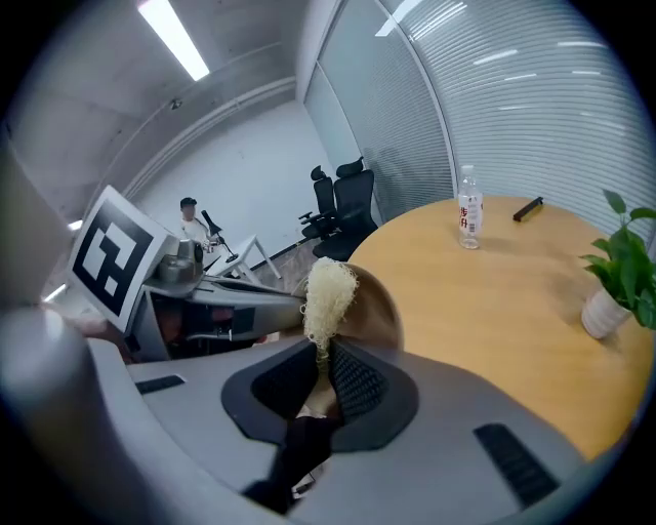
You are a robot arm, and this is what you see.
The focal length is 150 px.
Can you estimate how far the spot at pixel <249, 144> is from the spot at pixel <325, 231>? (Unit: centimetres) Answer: 215.0 cm
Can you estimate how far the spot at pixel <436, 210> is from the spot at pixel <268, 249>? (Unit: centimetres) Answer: 292.2 cm
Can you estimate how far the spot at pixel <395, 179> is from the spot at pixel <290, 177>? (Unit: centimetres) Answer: 193.7 cm
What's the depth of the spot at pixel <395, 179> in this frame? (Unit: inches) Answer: 52.0 in
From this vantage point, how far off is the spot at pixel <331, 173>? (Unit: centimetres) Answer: 264.7 cm
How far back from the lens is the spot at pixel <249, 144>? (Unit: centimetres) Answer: 217.5 cm
